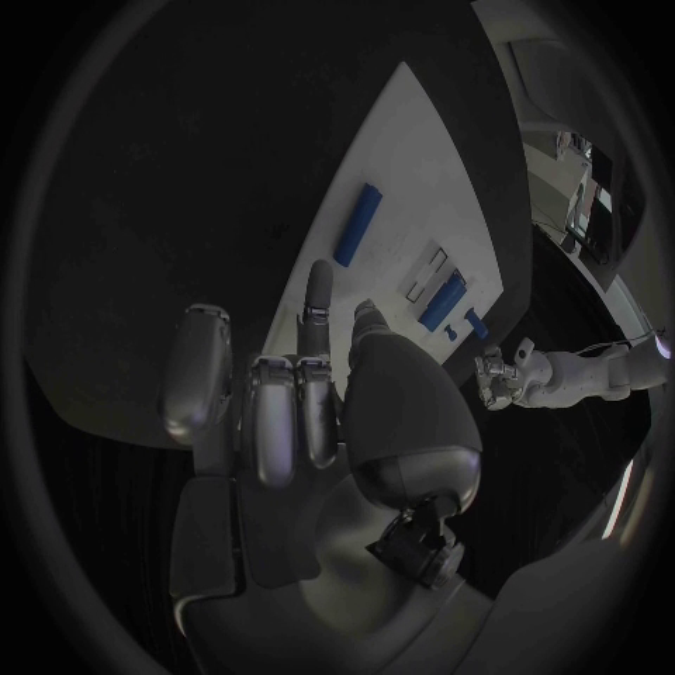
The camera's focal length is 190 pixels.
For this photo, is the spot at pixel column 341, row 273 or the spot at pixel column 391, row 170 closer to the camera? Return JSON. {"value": "spot at pixel column 391, row 170"}
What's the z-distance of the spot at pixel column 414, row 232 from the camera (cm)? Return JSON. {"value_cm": 15.8}
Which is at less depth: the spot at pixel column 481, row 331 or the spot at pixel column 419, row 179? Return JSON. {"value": "spot at pixel column 419, row 179"}
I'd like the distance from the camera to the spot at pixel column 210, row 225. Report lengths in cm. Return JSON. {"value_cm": 10.5}
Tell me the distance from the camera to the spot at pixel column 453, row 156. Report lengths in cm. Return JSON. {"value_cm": 12.2}
